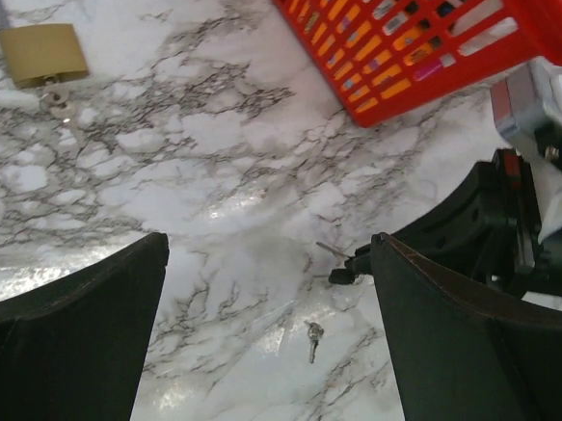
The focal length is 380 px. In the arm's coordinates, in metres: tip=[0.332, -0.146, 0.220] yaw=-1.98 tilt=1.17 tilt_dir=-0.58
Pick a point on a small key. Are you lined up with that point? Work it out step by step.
Small key: at (316, 331)
Where the gripper would land, going straight down: (192, 270)
Offset right in the image: about 0.120 m
Offset up in the image: about -0.056 m
Image right, in the arm's axes = (cos(yaw), sin(yaw)) = (cos(-1.98), sin(-1.98)) = (-0.398, -0.917)
Image up, in the arm's axes = (-sin(yaw), cos(yaw)) = (0.917, -0.398)
Move = offset right * image right + offset up * image up = 0.120 * (-0.398, -0.917) + (-0.056) * (0.917, -0.398) = (-0.099, -0.088) m
Goal = tip + move = (0.332, -0.146) + (-0.099, -0.088) = (0.233, -0.234) m
Length of the move = sqrt((-0.099)^2 + (-0.088)^2) = 0.132 m
Lined up (within 0.02 m)? 0.132 >= 0.02, so no
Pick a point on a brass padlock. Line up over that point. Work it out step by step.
Brass padlock: at (40, 52)
Where the gripper would land, going straight down: (192, 270)
Offset right in the image: about -0.137 m
Offset up in the image: about 0.172 m
Image right, in the arm's axes = (cos(yaw), sin(yaw)) = (cos(-1.98), sin(-1.98)) = (-0.398, -0.917)
Image up, in the arm's axes = (-sin(yaw), cos(yaw)) = (0.917, -0.398)
Move = offset right * image right + offset up * image up = -0.137 * (-0.398, -0.917) + 0.172 * (0.917, -0.398) = (0.212, 0.057) m
Goal = tip + move = (0.332, -0.146) + (0.212, 0.057) = (0.544, -0.089) m
Length of the move = sqrt(0.212^2 + 0.057^2) = 0.220 m
Lined up before moving (within 0.02 m)? 0.220 >= 0.02, so no
